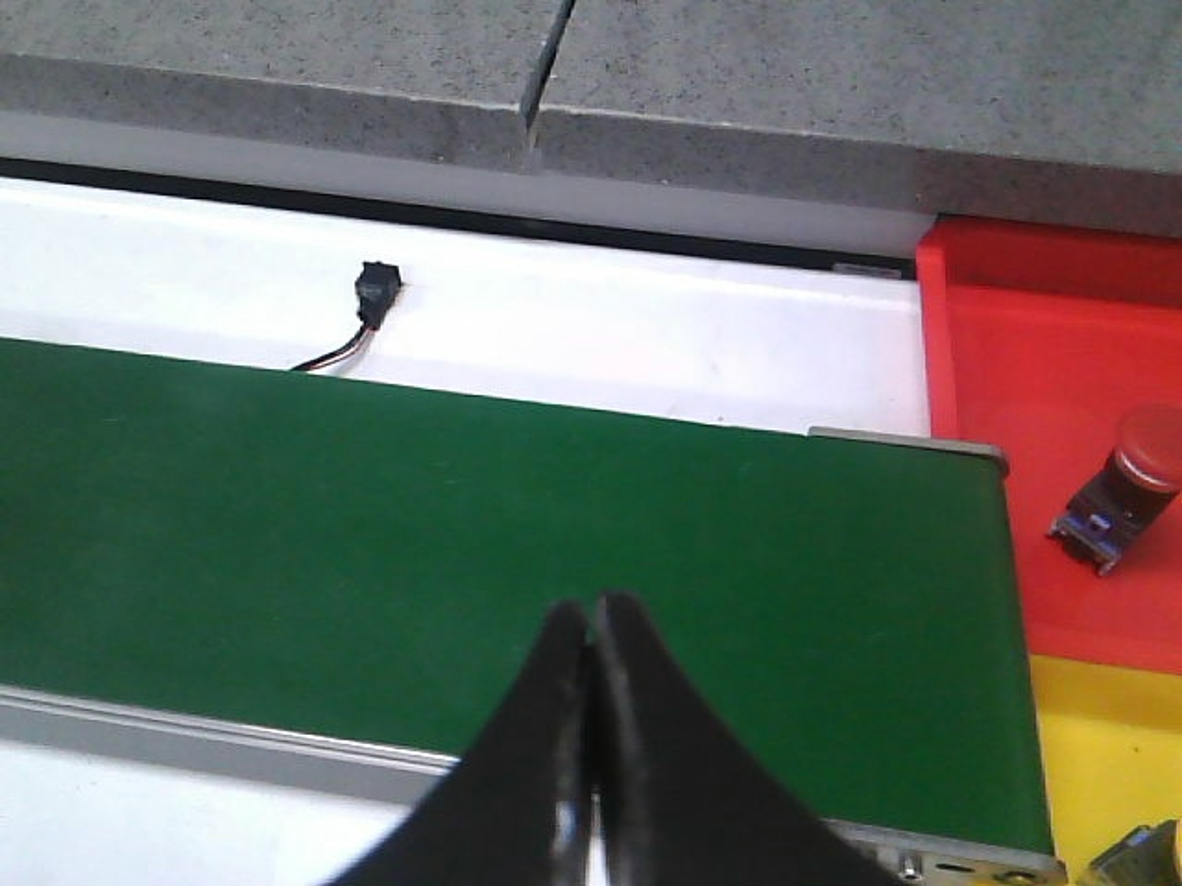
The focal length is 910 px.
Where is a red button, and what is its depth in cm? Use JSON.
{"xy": [1151, 429], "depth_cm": 36.1}
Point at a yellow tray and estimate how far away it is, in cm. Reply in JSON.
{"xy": [1110, 720], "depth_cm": 36.5}
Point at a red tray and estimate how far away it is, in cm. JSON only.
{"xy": [1053, 323], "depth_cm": 50.0}
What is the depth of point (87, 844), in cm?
34.2
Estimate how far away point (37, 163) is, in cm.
57.9
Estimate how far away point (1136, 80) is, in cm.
47.8
